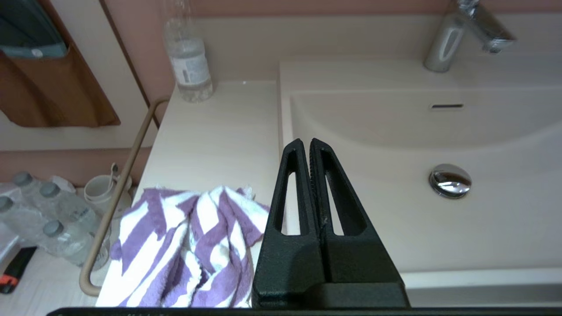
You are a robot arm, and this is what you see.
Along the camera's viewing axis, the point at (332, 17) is 52 cm out.
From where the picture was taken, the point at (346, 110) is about 52 cm away.
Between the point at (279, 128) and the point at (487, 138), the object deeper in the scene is the point at (487, 138).
